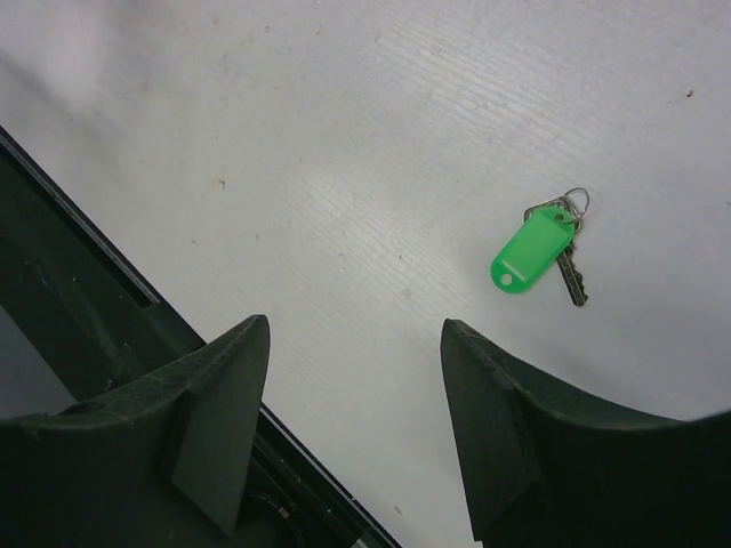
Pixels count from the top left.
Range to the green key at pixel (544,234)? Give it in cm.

21.5 cm.

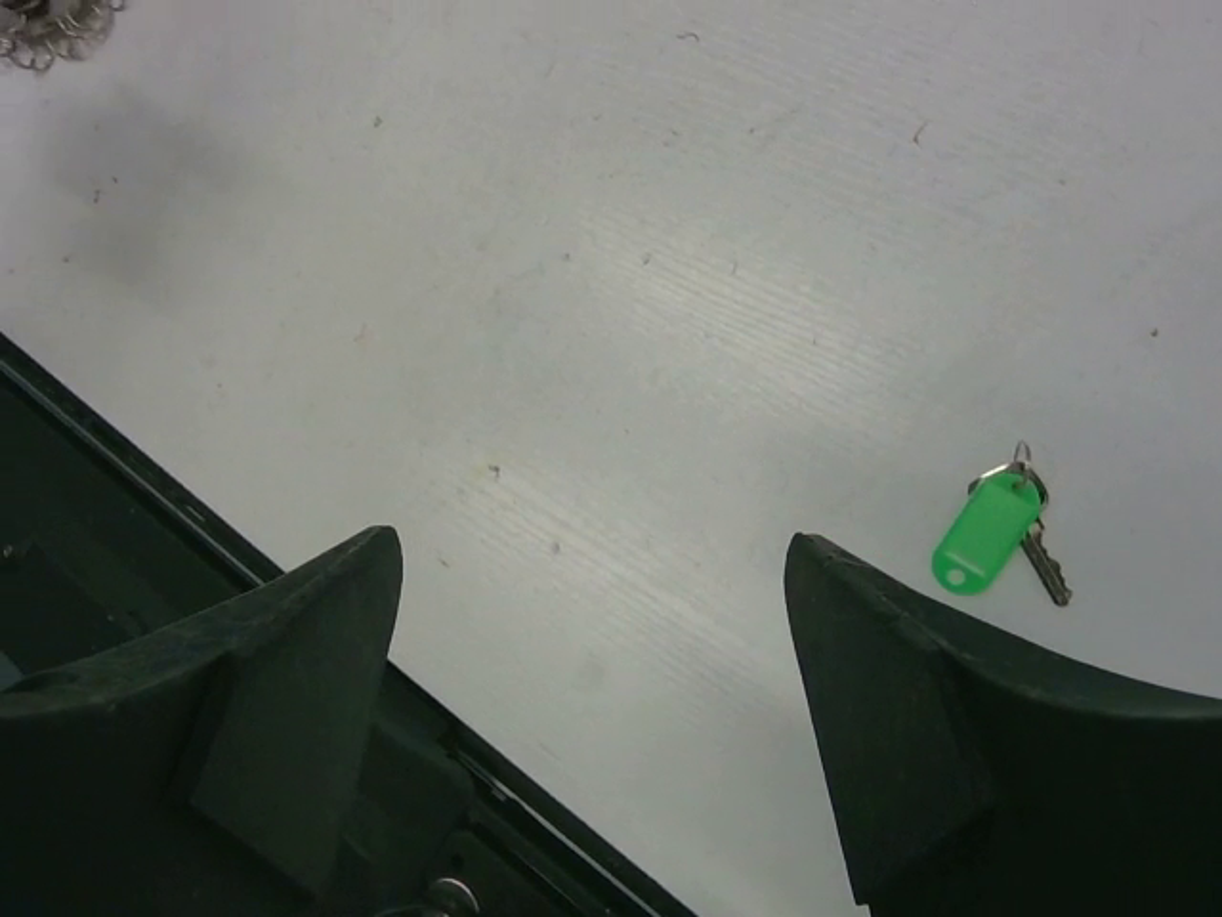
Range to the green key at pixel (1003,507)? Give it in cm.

27.0 cm.

